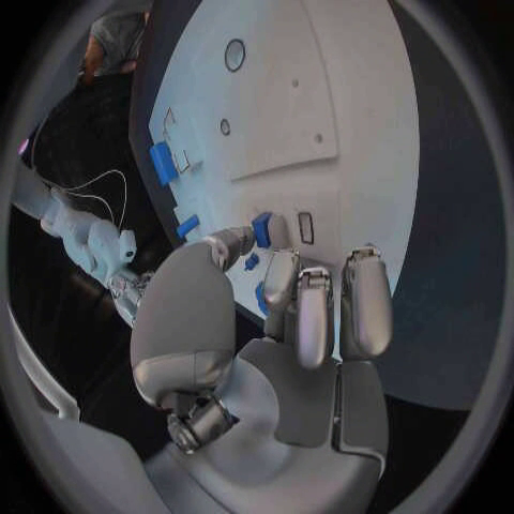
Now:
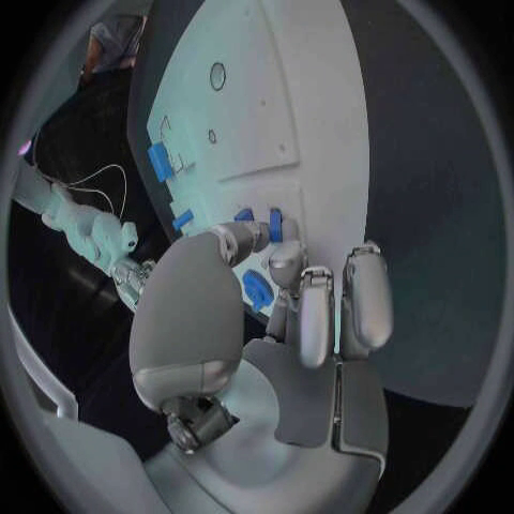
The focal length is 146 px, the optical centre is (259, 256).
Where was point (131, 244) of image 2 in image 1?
[129, 254]
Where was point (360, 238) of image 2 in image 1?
[402, 247]
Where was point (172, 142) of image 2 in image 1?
[177, 139]
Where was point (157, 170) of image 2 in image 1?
[160, 172]
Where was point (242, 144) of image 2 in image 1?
[265, 133]
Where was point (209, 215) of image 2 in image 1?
[218, 221]
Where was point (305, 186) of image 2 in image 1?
[344, 186]
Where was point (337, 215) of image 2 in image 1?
[379, 221]
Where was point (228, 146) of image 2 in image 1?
[246, 137]
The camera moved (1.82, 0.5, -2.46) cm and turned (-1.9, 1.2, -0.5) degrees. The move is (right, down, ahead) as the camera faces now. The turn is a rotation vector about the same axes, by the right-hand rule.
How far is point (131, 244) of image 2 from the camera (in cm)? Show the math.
Match in image 1: (129, 254)
Lens distortion: too large to triangulate
Depth: about 26.9 cm
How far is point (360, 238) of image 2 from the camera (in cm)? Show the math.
Match in image 1: (402, 247)
Lens distortion: too large to triangulate
Depth: about 9.9 cm
